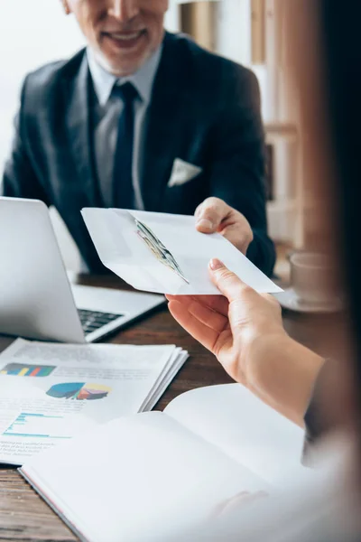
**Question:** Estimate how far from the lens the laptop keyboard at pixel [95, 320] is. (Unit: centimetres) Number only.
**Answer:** 131.6

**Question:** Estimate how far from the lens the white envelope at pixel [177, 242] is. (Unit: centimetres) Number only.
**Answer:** 116.4

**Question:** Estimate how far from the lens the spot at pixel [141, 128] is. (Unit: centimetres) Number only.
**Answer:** 177.0

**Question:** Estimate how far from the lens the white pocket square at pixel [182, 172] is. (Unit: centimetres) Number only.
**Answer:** 177.1

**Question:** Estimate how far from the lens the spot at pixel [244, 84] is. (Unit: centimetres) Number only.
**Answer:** 180.7

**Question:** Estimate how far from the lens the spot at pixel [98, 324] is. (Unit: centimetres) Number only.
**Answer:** 130.0

